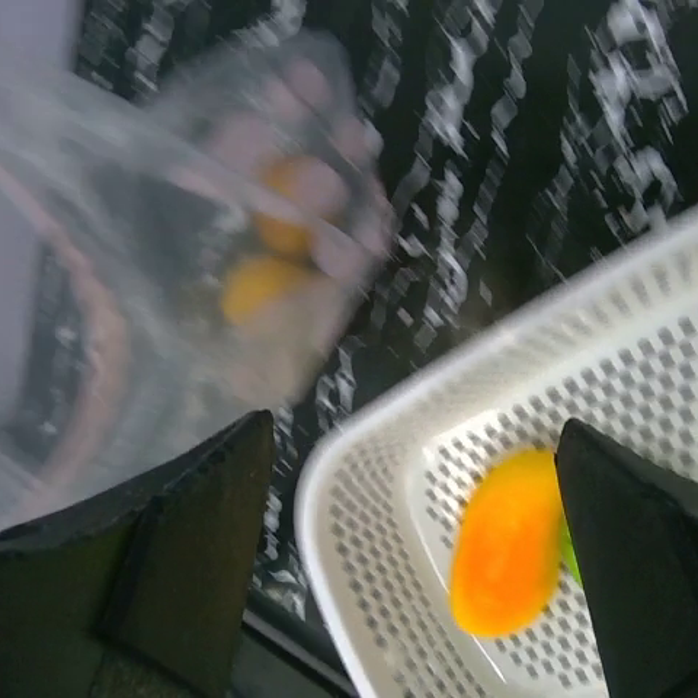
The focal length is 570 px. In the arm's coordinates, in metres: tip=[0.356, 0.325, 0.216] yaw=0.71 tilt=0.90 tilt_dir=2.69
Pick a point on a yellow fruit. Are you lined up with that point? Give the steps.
Yellow fruit: pixel (508, 556)
Going straight down, the gripper lands at: (569, 365)
Error right in the image ≈ -0.022 m
Error up in the image ≈ -0.101 m
Image right, in the arm's axes = (cos(yaw), sin(yaw)) = (cos(0.71), sin(0.71)) = (0.758, 0.652)
Image up, in the arm's axes = (-sin(yaw), cos(yaw)) = (-0.652, 0.758)
Move = error right × image right + error up × image up = -0.022 × (0.758, 0.652) + (-0.101) × (-0.652, 0.758) = (0.049, -0.091) m
New position = tip + move = (0.356, 0.325) + (0.049, -0.091) = (0.405, 0.234) m
Distance to move = √(0.049² + (-0.091)²) = 0.103 m
Lined up (within 0.02 m)? 0.103 ≥ 0.02, so no
